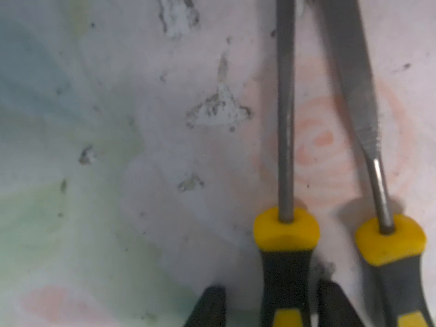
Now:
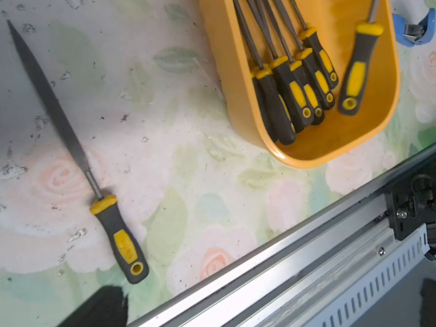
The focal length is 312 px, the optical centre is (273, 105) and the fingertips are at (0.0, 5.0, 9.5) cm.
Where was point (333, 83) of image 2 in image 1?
out of view
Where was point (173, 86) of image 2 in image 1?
out of view
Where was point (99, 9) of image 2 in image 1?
out of view
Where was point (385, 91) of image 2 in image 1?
out of view
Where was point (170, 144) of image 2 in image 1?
out of view
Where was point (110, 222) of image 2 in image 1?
[398, 289]
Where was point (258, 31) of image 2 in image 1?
out of view
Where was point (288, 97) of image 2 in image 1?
out of view
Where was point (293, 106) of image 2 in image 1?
out of view
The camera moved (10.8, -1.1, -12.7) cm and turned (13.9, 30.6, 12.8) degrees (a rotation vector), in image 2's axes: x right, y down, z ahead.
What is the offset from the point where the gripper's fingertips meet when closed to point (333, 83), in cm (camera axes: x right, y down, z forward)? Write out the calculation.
Same point in image 1: out of view, so can't triangulate
Depth ≈ 30.7 cm
Right of the camera ≈ 5.9 cm
Down from the camera ≈ -2.0 cm
From the fingertips = (right, down, depth) − fingertips = (5.9, -2.0, 30.7) − (0.0, 5.0, 9.5) = (5.9, -7.0, 21.2) cm
Between the fingers? no
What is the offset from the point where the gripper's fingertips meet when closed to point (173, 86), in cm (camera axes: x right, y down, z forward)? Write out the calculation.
Same point in image 1: out of view, so can't triangulate
Depth ≈ 23.7 cm
Right of the camera = (x − centre x) × depth ÷ focal length = (173 − 273) × 23.7 ÷ 312 = -7.6 cm
Down from the camera = (y − centre y) × depth ÷ focal length = (86 − 105) × 23.7 ÷ 312 = -1.4 cm
From the fingertips = (right, down, depth) − fingertips = (-7.6, -1.4, 23.7) − (0.0, 5.0, 9.5) = (-7.6, -6.4, 14.2) cm
Between the fingers? no
